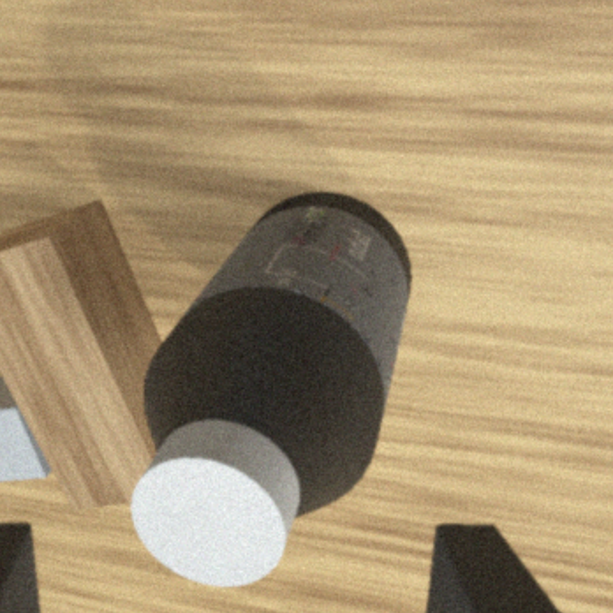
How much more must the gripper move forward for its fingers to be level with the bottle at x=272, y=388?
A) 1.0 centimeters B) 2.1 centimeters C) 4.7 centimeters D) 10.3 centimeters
C)
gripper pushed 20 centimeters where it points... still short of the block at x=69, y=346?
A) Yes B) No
B)
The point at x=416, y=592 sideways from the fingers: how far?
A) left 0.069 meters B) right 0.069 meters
B)
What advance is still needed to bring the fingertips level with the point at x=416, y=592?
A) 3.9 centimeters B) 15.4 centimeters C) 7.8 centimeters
B)
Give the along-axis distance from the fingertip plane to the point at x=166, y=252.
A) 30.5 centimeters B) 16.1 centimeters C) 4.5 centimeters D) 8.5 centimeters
B)
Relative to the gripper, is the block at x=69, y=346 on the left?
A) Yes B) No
A)
